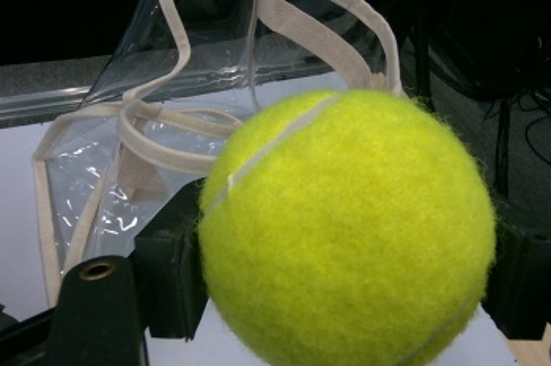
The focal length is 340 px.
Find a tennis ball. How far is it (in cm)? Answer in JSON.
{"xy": [345, 230], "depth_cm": 6.0}
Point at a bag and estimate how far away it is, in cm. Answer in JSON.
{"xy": [104, 192], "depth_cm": 23.0}
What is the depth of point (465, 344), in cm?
32.4
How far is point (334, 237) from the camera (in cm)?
6.0
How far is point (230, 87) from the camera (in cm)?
44.0
